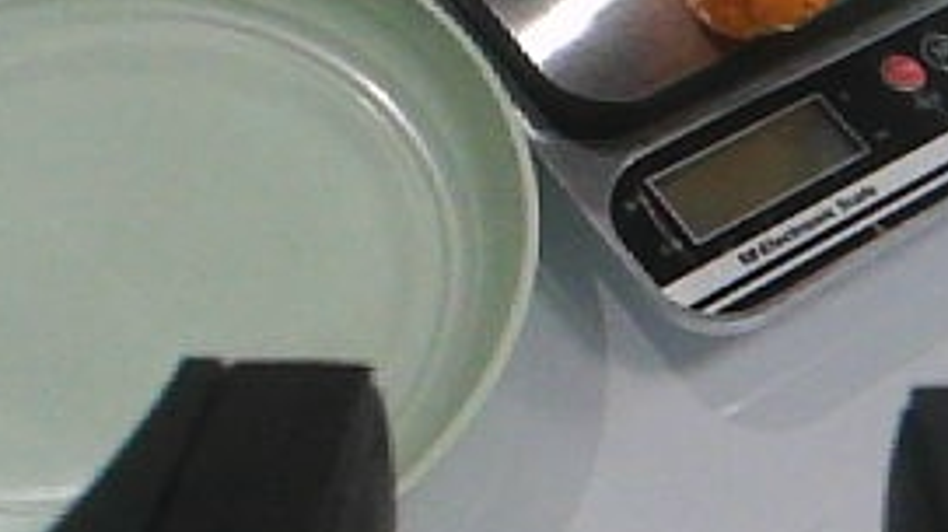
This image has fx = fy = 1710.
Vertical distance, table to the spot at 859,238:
2.5 cm
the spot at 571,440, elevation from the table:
0.0 cm
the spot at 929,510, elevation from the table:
26.1 cm
